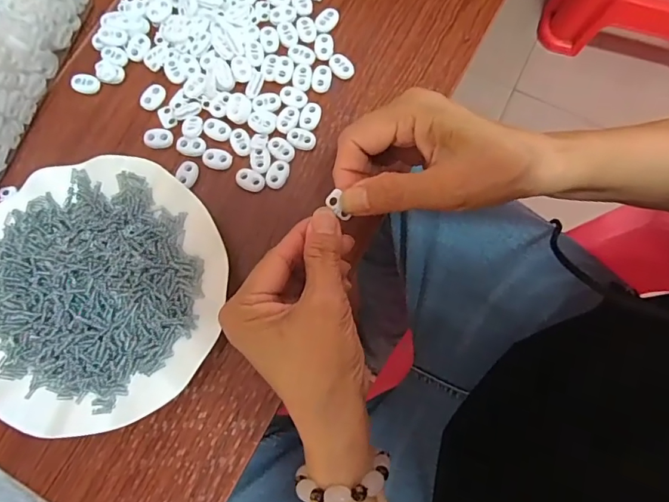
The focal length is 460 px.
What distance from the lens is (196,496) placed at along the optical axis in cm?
30.4

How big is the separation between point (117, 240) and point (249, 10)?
0.21 meters

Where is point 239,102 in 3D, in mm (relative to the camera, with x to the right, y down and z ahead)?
(-74, -114, 351)

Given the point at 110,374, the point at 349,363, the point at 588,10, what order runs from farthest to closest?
the point at 588,10 > the point at 110,374 > the point at 349,363

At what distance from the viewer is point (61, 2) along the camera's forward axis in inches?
13.74

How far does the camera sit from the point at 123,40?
366 mm

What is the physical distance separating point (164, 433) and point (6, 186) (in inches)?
8.85

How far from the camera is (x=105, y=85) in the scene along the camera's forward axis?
36.4cm

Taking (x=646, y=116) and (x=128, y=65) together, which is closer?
(x=128, y=65)

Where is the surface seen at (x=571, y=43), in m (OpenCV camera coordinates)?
(0.475, -0.417, 0.936)

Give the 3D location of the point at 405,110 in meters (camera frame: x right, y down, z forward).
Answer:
(0.039, -0.077, 0.253)

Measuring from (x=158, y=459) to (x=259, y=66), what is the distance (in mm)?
303

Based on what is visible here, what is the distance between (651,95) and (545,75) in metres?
0.20

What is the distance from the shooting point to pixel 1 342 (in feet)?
0.99

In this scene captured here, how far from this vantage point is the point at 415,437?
16.51 inches

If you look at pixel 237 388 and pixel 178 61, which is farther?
pixel 178 61

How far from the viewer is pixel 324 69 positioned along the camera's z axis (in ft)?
1.19

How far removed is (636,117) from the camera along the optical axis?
0.92 metres

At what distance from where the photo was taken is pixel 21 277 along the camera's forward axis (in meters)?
0.31

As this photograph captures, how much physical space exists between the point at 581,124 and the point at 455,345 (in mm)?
691

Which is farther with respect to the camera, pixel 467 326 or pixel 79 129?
pixel 467 326

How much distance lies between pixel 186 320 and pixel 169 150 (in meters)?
0.14

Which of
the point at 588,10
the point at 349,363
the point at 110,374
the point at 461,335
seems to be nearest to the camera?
the point at 349,363
